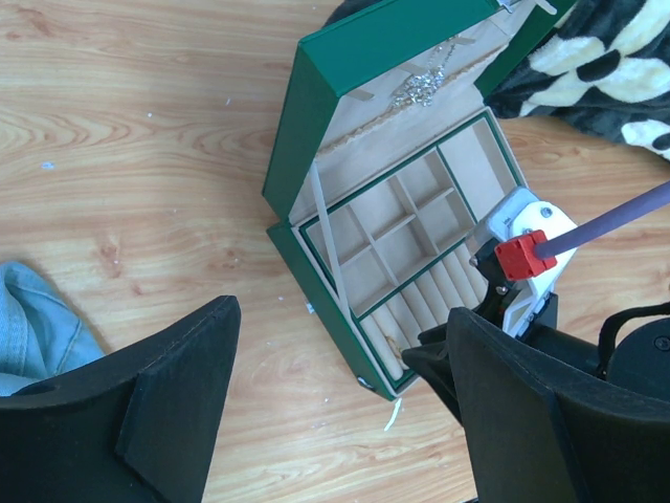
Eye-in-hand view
Operator: Length of the straight line joining the point at [471, 325] and the point at [579, 402] in millimeters? No need to be exact.
Robot: 51 mm
Operator: How far into the scene is the point at [68, 264], counting from the camera in millimeters? No need to be exact.
Robot: 339 mm
Operator: The point at [471, 325] nearer to the lens than the point at [242, 298]? (Y/N)
Robot: Y
Operator: Which has the larger distance to the camera, the point at [657, 28] or the point at [519, 359]?
Robot: the point at [657, 28]
Operator: Estimate how far from the lens the point at [579, 402] is. Use millimeters. No need to be exact.
Robot: 70 mm
Operator: distance from camera to the point at [118, 361] in millimeters? No need to be exact.
Robot: 92 mm
Operator: Estimate the real-world distance between the point at [68, 264] and the point at [118, 361]. Use millimeters. No need to be exact.
Robot: 293 mm
